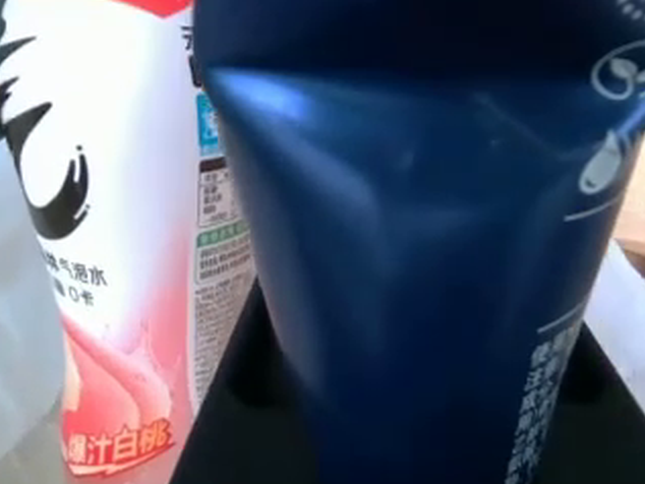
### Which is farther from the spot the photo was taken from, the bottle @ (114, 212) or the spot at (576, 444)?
the bottle @ (114, 212)

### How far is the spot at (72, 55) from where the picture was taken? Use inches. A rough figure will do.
6 in

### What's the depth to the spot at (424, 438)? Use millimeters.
63 mm

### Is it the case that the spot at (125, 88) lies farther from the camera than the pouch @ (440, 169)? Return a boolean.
true

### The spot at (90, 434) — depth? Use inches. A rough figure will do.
7 in

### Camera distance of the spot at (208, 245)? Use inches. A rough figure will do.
7 in

